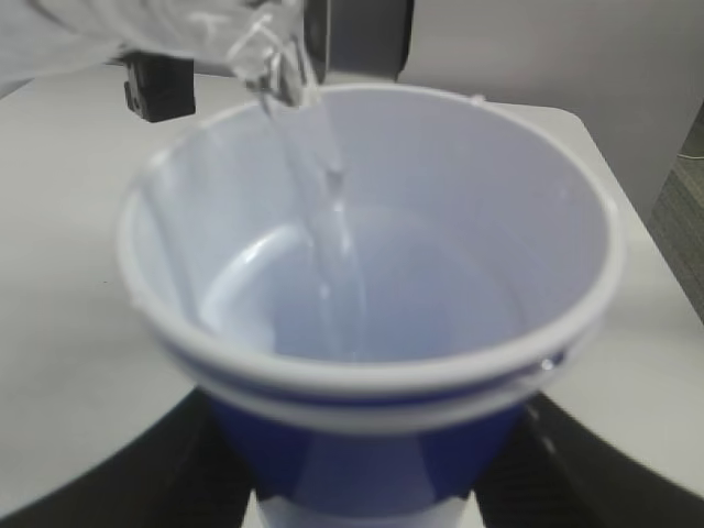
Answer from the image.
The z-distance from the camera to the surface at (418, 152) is 11.9 cm.
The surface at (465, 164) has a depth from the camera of 11.6 cm.
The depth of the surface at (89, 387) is 26.2 cm.
